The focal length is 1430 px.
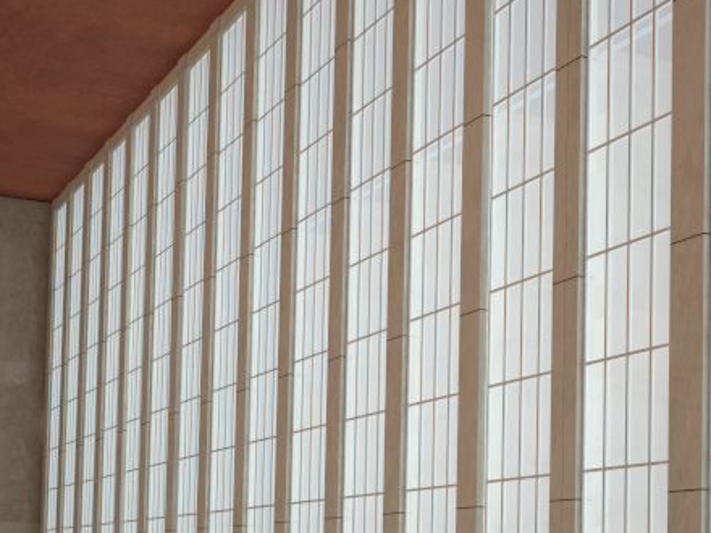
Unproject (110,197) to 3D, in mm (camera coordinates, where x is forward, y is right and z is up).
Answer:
(54132, -8695, 2316)

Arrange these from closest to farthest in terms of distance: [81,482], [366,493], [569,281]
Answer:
[569,281]
[366,493]
[81,482]

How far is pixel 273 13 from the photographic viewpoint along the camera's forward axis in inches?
1513

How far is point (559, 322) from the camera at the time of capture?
22.7 meters

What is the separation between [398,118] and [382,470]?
7.10 m

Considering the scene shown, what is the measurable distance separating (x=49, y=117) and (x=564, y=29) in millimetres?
31990

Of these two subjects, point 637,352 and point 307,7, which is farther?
point 307,7

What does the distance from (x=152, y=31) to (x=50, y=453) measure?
2340 cm

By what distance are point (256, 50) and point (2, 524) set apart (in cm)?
2965

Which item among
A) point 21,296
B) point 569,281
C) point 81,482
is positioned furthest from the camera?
point 21,296

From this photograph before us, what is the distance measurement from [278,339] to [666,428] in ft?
54.7

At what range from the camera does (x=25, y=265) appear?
63391 mm

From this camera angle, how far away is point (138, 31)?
44179 millimetres

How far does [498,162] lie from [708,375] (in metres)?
7.78

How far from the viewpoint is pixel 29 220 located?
6361 cm

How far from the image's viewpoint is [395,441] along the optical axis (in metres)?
28.2

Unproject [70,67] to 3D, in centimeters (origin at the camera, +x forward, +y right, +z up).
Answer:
(4746, -870, 599)

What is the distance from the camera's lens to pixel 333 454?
102ft

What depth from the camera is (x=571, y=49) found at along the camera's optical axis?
23449 millimetres

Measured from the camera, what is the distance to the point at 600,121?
22.6m

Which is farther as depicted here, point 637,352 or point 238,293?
point 238,293

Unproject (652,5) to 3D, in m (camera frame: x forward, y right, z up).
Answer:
(21.62, 4.39, 3.83)

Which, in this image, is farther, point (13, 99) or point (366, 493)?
point (13, 99)
